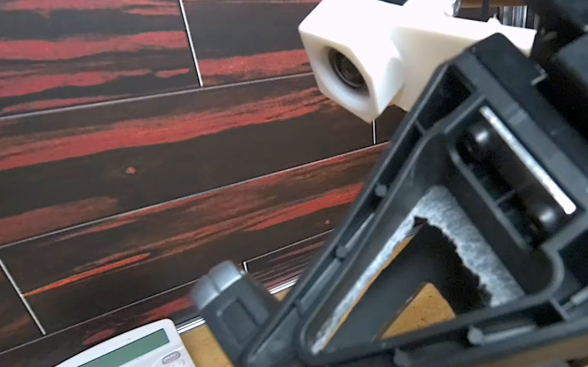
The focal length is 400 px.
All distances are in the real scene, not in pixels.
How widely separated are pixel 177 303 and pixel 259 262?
0.116m

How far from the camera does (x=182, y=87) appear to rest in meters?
0.515

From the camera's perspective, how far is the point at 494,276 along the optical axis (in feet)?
0.275

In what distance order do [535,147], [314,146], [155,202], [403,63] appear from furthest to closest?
[314,146]
[155,202]
[403,63]
[535,147]

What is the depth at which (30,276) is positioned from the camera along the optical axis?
0.511 m

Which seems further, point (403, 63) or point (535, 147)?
point (403, 63)

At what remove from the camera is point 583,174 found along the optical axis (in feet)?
0.221

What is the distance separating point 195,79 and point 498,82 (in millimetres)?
466

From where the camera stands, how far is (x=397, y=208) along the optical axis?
92mm

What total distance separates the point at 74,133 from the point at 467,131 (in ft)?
1.559

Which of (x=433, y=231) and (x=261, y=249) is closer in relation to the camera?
(x=433, y=231)

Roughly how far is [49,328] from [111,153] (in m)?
0.206

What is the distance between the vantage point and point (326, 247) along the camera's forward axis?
9.3 centimetres

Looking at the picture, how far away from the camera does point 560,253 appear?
0.066 meters

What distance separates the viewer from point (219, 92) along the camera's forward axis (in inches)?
20.94

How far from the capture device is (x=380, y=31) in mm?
129

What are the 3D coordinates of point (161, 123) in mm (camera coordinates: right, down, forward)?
(-138, -58, 517)

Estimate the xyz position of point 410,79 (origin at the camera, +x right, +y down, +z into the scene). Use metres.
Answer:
(0.040, -0.033, 0.137)

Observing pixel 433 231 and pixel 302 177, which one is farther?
pixel 302 177

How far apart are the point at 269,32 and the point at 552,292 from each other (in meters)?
0.511

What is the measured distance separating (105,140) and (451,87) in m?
0.467

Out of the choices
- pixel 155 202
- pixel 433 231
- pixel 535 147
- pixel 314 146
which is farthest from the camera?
pixel 314 146

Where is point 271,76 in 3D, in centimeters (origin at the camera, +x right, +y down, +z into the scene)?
(-2.0, -12.2, 55.0)
